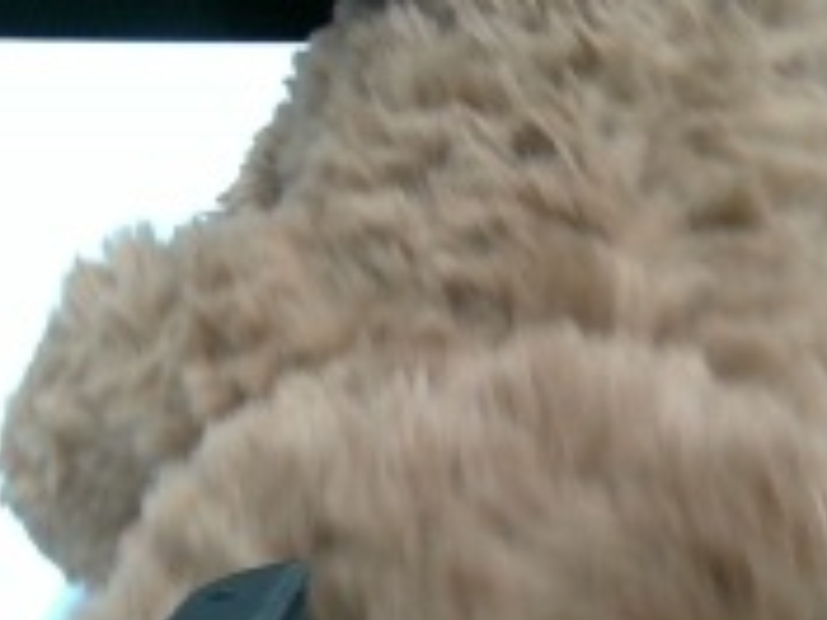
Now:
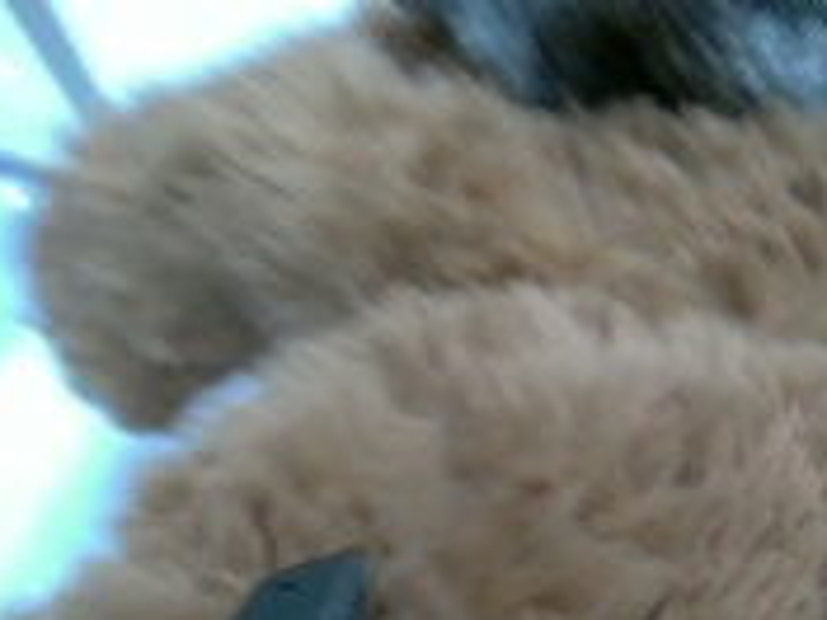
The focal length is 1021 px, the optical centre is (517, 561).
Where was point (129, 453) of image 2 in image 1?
out of view
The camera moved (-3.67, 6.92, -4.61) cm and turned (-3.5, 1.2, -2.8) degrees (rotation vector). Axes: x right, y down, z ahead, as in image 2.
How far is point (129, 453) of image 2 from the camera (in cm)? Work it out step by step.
Match in image 1: out of view, so can't triangulate
Estimated depth ≈ 24.8 cm
